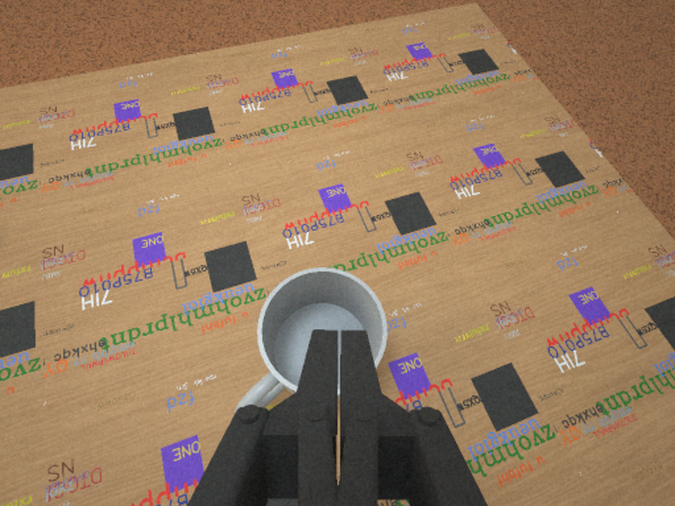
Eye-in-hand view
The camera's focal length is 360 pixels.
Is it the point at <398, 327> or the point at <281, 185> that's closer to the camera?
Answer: the point at <398, 327>
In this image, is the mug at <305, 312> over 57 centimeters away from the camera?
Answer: no
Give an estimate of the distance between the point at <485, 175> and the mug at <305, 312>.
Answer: 25.5 centimeters
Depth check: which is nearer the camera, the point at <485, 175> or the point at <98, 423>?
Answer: the point at <98, 423>
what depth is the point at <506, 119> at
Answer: 44.5 centimeters
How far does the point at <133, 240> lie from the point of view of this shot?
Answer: 35.1 centimeters
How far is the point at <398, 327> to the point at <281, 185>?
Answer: 19.2 centimeters
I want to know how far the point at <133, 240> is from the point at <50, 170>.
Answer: 13.3 centimeters
